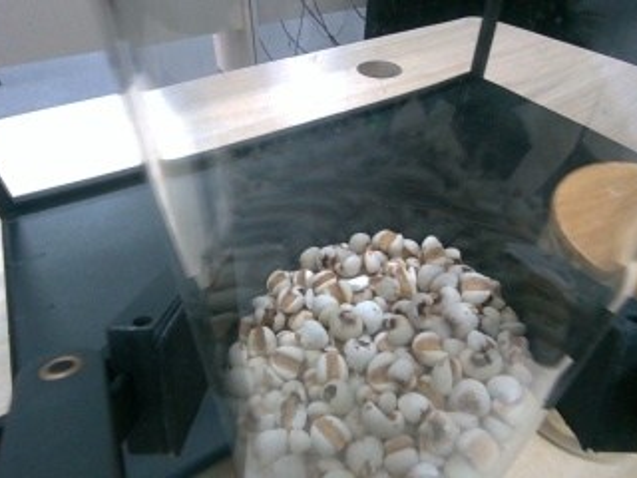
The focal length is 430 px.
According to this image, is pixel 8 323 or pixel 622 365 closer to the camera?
pixel 622 365

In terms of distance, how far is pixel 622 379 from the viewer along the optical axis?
6.8cm

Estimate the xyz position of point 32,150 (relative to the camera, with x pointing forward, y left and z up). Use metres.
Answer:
(0.372, 0.242, 0.075)

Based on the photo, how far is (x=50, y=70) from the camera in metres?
2.186

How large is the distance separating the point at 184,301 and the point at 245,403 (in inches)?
0.81

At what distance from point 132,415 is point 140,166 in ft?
0.917

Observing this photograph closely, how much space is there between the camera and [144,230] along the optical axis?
0.899 ft

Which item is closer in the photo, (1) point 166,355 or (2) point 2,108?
(1) point 166,355

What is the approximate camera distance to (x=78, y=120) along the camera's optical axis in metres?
0.414

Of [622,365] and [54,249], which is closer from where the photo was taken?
[622,365]

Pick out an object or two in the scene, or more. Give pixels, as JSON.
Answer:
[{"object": "bean jar", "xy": [369, 329]}]

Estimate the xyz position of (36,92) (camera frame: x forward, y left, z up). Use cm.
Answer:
(197.8, 126.8, 66.0)

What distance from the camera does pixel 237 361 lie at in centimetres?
7.4

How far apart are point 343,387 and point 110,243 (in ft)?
0.775

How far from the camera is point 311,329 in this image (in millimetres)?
72

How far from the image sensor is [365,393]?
68 mm

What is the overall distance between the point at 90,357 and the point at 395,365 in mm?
46

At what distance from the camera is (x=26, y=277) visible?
0.245m
